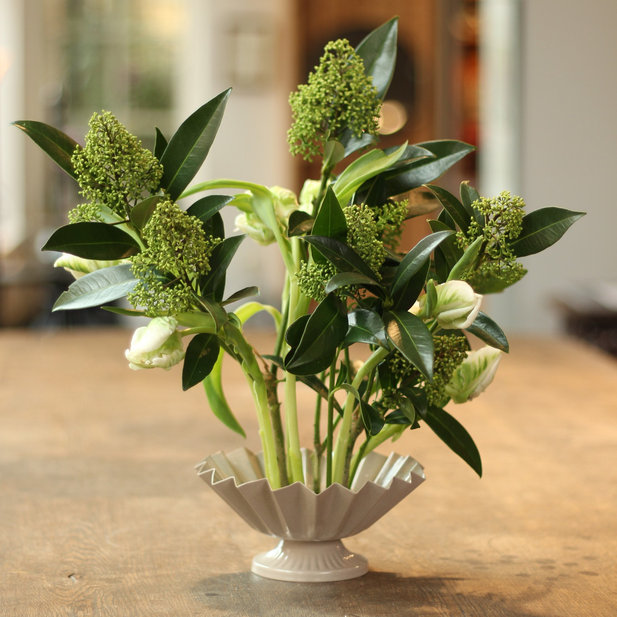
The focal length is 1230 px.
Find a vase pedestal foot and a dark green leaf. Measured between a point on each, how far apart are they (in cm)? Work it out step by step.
Vase pedestal foot: pixel (309, 562), depth ≈ 99.7 cm
Dark green leaf: pixel (191, 145), depth ≈ 90.8 cm
Difference across the image ≈ 33.8 cm
Depth difference = 99.7 - 90.8 = 8.9 cm
Total distance = sqrt(difference across the image^2 + depth difference^2) = sqrt(33.8^2 + 8.9^2) = 35.0 cm
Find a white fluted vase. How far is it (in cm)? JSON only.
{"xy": [311, 511], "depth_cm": 95.5}
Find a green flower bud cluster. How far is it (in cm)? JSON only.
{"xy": [332, 100], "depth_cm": 93.2}
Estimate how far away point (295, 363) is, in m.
0.857
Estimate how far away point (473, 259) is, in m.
0.872
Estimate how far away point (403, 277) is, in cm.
87.0
